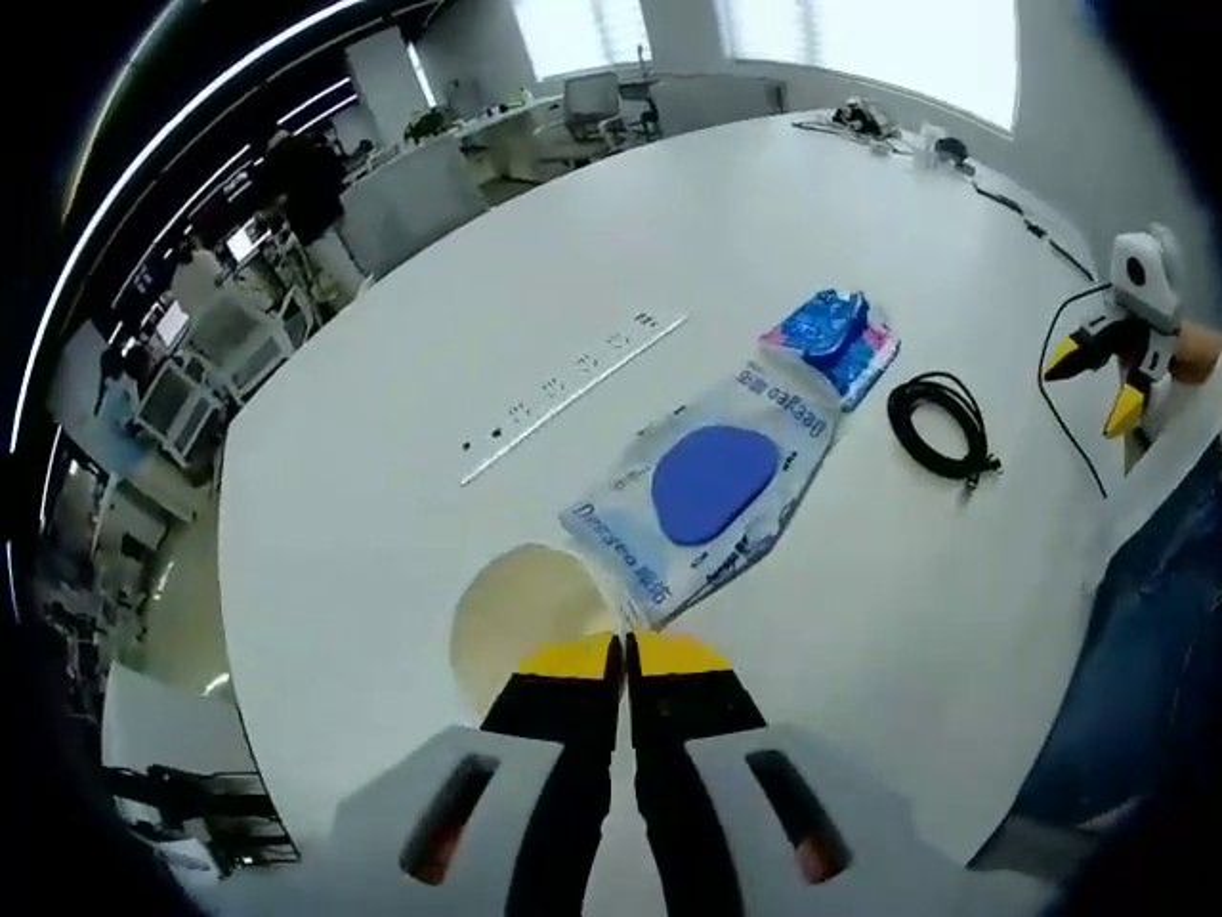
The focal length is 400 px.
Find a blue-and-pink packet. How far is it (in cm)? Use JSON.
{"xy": [835, 344], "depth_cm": 32.4}
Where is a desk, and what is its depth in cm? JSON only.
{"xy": [440, 268], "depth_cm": 61.4}
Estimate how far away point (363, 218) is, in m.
0.980
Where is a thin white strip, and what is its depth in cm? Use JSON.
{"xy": [575, 396], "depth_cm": 37.9}
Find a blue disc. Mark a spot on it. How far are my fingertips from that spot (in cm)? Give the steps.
Where the fingertips would meet: at (616, 610), depth ≈ 12.4 cm
Blue disc: at (703, 490), depth ≈ 29.0 cm
Forward = object depth - fingertip depth = 29.0 - 12.4 = 16.6 cm
Right of the fingertips ≈ 6.0 cm
Down from the fingertips ≈ -2.5 cm
Straight-line distance = sqrt(forward^2 + right^2 + down^2) = sqrt(16.6^2 + 6.0^2 + (-2.5)^2) = 17.8 cm
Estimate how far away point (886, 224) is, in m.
0.478
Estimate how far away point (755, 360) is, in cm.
34.8
